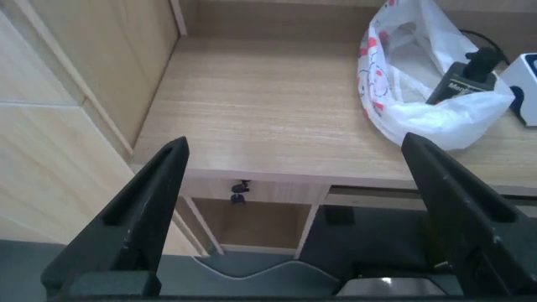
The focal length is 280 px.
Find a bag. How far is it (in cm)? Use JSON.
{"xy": [414, 43], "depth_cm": 56.6}
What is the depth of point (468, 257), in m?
0.085
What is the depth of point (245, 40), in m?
0.578
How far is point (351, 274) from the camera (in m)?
0.981
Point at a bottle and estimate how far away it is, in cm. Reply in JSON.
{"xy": [468, 78], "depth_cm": 38.3}
